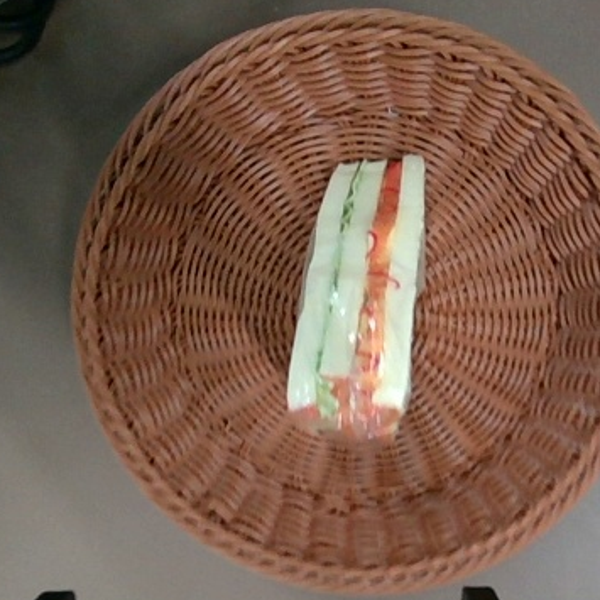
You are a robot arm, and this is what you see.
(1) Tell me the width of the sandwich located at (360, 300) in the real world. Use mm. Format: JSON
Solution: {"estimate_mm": 54}
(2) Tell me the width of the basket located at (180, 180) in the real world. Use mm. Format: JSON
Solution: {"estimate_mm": 294}
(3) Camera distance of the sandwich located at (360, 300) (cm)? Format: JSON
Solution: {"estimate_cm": 30.2}
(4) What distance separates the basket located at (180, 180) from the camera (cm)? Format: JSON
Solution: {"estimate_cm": 34.9}
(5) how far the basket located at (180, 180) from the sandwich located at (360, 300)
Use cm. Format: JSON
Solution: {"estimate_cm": 12.9}
